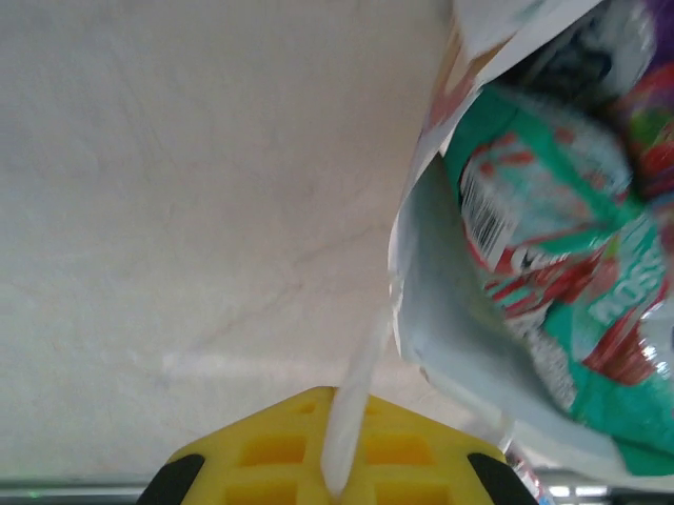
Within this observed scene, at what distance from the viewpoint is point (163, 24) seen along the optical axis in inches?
10.41

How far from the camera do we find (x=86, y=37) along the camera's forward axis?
257mm

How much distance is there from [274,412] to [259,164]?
0.234 meters

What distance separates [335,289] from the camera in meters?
0.311

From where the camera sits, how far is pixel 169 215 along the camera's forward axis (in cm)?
28.1

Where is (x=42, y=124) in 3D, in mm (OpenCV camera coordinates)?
(-182, -82, 259)

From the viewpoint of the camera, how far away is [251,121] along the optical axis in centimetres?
28.3

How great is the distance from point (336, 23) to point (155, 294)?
0.226 meters

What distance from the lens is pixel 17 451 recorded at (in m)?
0.282

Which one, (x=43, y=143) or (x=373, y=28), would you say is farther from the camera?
(x=373, y=28)

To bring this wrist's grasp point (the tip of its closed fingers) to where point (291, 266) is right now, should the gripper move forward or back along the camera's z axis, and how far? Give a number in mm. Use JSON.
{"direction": "forward", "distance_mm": 209}

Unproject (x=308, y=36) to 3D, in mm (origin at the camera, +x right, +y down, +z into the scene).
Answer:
(-16, -150, 283)

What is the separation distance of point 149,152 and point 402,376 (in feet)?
0.823

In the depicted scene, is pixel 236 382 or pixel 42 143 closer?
pixel 42 143

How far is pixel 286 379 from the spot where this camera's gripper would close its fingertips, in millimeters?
231

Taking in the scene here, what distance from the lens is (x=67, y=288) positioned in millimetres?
274

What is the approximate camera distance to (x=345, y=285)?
12.31 inches

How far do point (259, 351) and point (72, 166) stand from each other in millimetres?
177

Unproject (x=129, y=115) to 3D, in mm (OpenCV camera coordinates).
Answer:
(-132, -91, 268)

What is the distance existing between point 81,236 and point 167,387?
121 mm

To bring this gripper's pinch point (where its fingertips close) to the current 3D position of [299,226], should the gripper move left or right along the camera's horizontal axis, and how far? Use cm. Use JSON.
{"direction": "left", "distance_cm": 2.3}

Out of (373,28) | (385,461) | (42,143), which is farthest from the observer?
(373,28)

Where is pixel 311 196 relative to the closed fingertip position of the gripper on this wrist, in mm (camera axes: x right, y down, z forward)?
(-15, -77, 205)

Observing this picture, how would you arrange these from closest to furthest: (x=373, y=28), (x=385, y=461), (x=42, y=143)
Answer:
(x=385, y=461), (x=42, y=143), (x=373, y=28)

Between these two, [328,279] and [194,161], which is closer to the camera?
[194,161]

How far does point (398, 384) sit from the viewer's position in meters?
0.332
